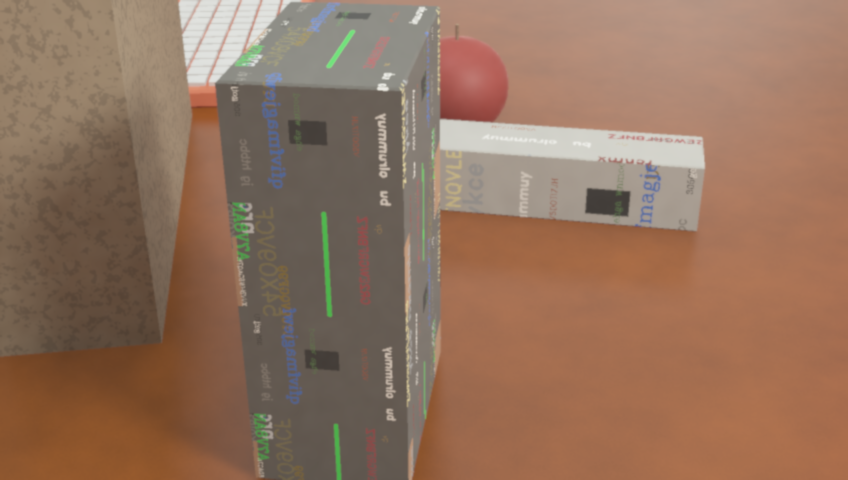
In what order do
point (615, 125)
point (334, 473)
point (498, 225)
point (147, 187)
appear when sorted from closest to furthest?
point (334, 473)
point (147, 187)
point (498, 225)
point (615, 125)

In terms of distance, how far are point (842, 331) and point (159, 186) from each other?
346 millimetres

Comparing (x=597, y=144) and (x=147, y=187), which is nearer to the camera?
(x=147, y=187)

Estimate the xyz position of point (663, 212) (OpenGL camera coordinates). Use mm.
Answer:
(136, 16, -601)

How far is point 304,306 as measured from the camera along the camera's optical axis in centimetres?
37.8

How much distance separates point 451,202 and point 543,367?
16.5 centimetres

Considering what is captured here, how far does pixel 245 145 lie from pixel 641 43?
627mm

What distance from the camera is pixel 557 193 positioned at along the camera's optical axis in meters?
0.608

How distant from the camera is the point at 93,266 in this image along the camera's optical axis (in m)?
0.482

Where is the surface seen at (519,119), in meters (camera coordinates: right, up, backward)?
(0.068, 0.086, -0.757)

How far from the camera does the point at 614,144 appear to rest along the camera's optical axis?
2.011ft

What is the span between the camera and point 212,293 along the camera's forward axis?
54.6cm

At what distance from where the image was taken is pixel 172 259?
0.577 metres

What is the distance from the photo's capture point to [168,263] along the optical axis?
0.557 metres

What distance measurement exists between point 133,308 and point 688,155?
31.3cm

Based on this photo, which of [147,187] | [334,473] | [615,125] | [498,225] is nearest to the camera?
[334,473]

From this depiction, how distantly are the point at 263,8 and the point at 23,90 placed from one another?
0.535m

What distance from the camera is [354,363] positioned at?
0.387 metres

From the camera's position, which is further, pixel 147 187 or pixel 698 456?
pixel 147 187

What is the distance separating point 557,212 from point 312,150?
289 millimetres

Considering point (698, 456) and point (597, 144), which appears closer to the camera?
point (698, 456)

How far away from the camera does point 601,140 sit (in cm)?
61.8

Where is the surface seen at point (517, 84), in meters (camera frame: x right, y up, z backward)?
(0.072, 0.120, -0.822)
